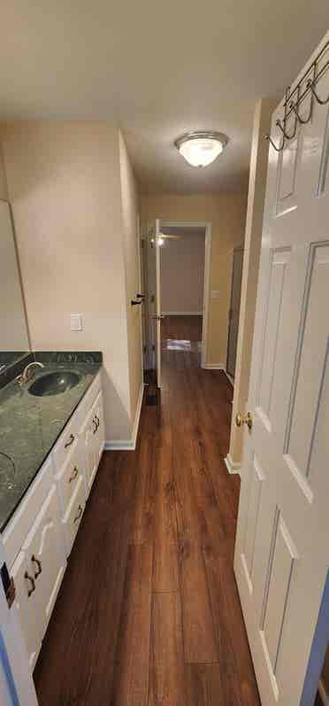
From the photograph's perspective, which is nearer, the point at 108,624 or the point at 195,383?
the point at 108,624

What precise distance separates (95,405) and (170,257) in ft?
20.9

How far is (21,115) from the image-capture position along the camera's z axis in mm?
1718

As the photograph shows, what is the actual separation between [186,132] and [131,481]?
2.45 meters

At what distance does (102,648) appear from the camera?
4.13 ft

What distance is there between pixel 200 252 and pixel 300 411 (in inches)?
296

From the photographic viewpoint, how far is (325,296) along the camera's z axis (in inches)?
26.4

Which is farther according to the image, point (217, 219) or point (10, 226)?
point (217, 219)

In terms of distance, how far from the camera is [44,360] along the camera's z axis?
227 cm

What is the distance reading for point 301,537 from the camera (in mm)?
775

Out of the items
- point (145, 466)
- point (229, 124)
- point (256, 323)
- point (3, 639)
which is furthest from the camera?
point (145, 466)

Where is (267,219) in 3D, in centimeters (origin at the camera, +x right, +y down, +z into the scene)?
(37, -48, 106)

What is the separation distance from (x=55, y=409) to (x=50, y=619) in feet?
3.12

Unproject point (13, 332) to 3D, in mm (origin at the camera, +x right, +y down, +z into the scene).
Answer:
(-1044, -141, 2043)

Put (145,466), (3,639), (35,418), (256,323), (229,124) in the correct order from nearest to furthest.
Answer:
1. (3,639)
2. (256,323)
3. (35,418)
4. (229,124)
5. (145,466)

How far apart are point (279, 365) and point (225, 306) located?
3.31m

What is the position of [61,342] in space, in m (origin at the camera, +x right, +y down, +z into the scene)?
(-0.78, -0.08, 2.25)

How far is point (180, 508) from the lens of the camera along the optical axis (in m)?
1.97

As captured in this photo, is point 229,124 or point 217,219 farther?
point 217,219

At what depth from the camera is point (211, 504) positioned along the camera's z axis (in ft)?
6.59

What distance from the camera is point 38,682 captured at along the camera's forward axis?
115cm

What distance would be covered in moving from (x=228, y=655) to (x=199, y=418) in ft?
6.37

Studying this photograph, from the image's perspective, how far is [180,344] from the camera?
5781mm
